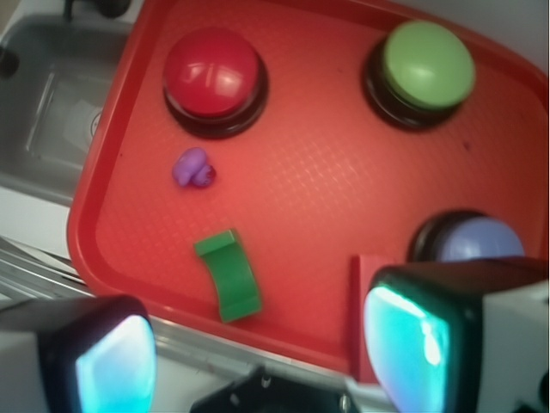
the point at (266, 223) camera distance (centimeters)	22.7
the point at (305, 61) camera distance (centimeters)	23.8
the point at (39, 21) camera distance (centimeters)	25.4
